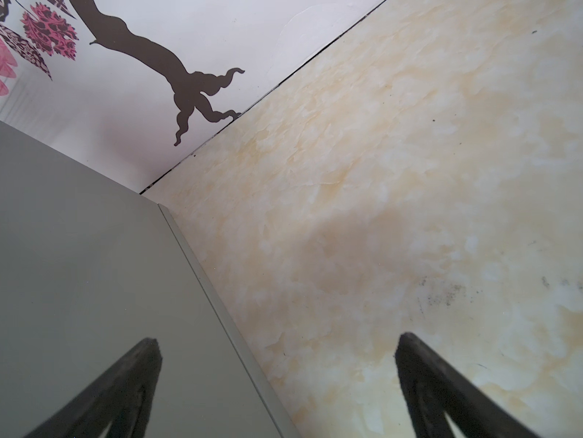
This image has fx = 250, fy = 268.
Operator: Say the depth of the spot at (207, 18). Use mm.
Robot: 419 millimeters
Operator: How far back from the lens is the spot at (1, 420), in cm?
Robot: 10.0 centimeters
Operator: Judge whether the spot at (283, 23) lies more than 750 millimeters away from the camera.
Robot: nope
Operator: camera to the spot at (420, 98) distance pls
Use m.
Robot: 0.275 meters
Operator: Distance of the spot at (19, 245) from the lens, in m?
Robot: 0.178 meters
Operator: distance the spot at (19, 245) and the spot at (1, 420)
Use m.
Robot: 0.133 meters
